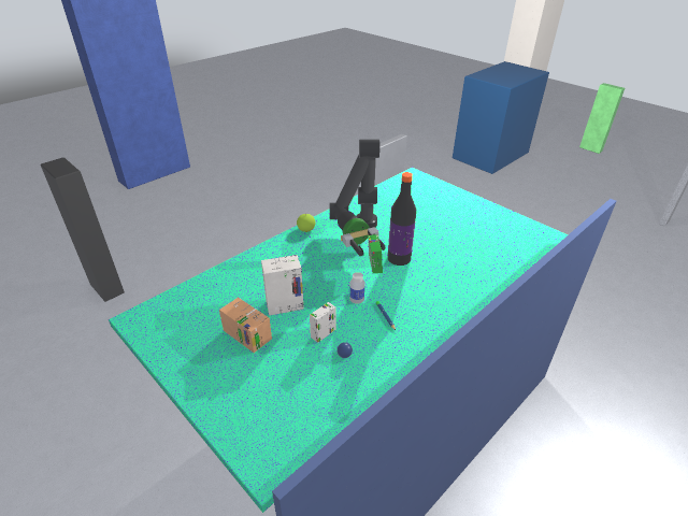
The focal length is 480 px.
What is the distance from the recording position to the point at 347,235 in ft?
4.759

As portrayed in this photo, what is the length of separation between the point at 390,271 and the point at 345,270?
14.1 cm

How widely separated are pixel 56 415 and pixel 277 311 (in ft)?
3.836

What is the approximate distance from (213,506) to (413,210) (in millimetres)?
1174

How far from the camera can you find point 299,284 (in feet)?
4.291

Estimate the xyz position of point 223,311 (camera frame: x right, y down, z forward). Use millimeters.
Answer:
(-312, 137, 1249)

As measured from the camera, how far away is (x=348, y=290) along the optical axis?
1432mm

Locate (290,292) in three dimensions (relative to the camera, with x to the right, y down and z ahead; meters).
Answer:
(-0.145, 0.095, 1.318)

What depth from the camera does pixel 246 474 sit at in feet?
3.234

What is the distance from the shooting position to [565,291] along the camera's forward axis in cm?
158.2

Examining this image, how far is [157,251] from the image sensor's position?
8.914 ft

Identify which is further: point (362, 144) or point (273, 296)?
point (362, 144)

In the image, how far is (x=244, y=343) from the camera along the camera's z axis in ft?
4.098

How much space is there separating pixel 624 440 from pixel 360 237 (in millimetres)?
1285

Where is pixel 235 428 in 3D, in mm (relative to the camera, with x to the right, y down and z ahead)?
(-239, 377, 1069)

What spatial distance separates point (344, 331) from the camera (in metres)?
1.302

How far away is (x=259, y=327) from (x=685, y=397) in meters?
1.807

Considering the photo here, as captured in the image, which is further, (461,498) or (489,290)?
(461,498)

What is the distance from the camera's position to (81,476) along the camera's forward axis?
1.685 m

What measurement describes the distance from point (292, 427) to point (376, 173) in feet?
6.545

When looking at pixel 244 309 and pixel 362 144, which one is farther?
pixel 362 144

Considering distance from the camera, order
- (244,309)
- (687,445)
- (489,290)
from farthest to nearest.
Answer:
1. (687,445)
2. (489,290)
3. (244,309)

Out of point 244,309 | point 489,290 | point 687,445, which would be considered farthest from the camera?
point 687,445
